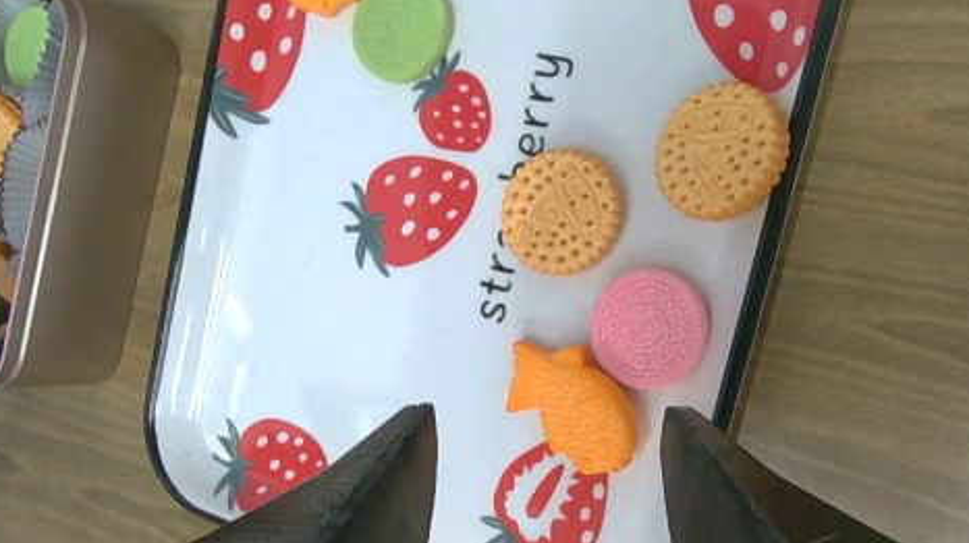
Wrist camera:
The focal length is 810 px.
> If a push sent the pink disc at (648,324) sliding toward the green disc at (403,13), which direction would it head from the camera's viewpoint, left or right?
Left
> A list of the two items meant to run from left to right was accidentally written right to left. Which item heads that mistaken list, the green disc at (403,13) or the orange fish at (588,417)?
The orange fish
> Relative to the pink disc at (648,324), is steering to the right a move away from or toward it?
Toward
